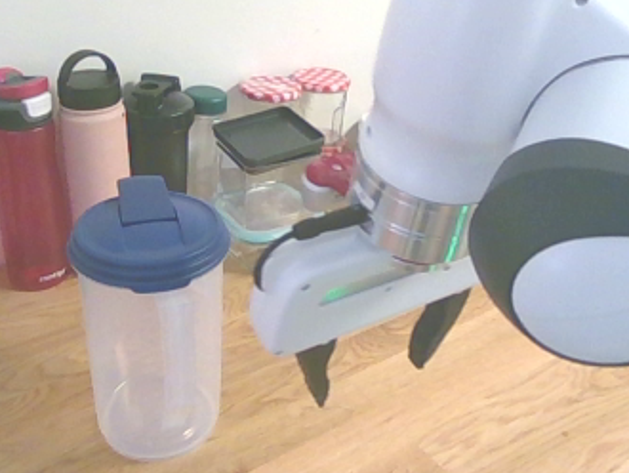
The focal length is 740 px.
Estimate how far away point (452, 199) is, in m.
0.39
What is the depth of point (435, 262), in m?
0.42
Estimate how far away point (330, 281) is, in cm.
42.6
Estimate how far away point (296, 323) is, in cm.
43.9
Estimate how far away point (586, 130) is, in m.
0.30
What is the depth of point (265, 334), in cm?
44.8
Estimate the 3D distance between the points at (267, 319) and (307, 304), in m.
0.03
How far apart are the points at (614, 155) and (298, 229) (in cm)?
18.2
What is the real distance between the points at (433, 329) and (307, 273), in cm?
17.1
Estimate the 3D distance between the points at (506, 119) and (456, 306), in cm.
21.4
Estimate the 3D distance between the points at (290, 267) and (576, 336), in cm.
17.3
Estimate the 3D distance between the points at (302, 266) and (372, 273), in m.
0.05
